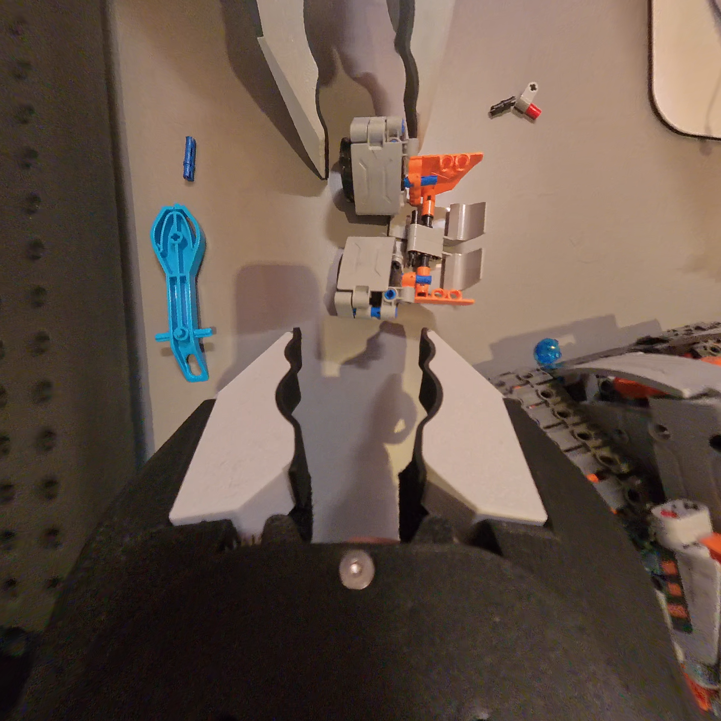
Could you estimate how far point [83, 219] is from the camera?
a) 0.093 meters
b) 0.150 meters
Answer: b
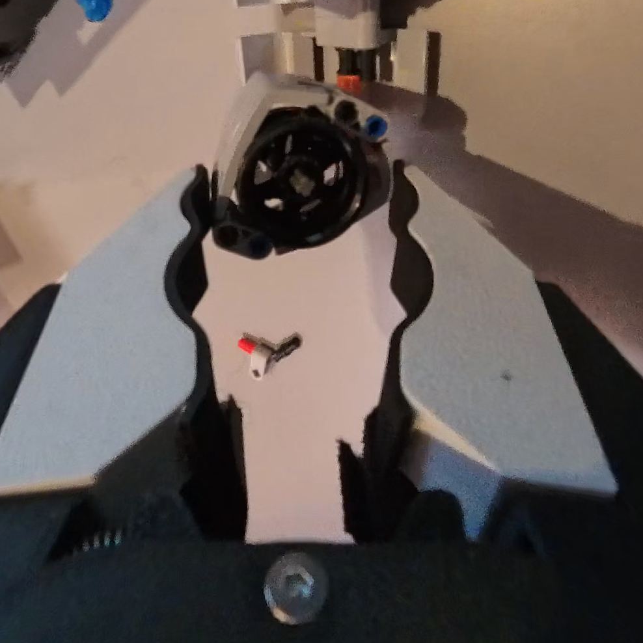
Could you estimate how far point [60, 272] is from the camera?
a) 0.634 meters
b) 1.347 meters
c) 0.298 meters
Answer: c
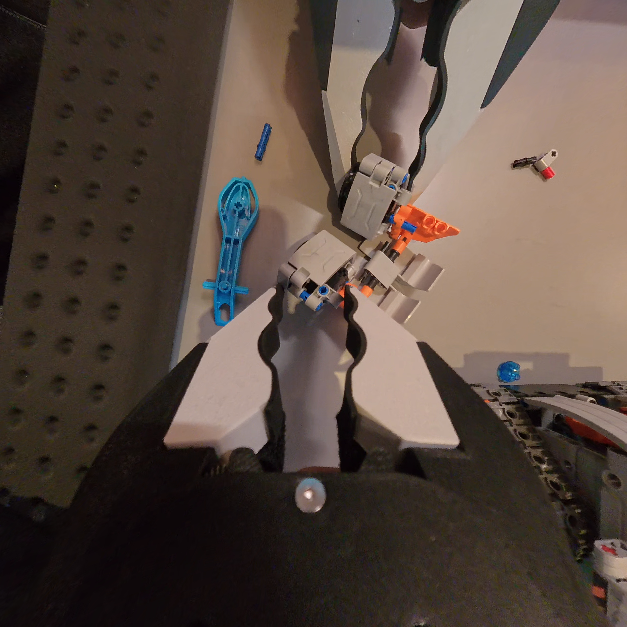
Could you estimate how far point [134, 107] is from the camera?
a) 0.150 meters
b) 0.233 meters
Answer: a
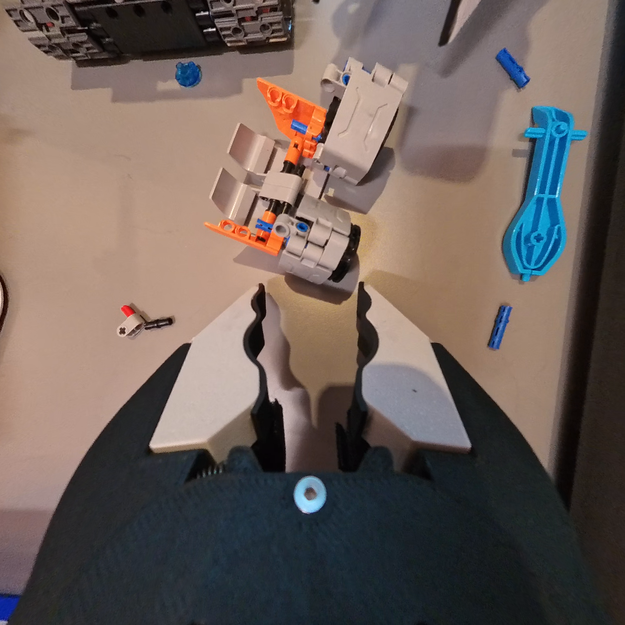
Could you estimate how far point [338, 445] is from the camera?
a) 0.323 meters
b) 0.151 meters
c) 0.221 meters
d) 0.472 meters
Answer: b
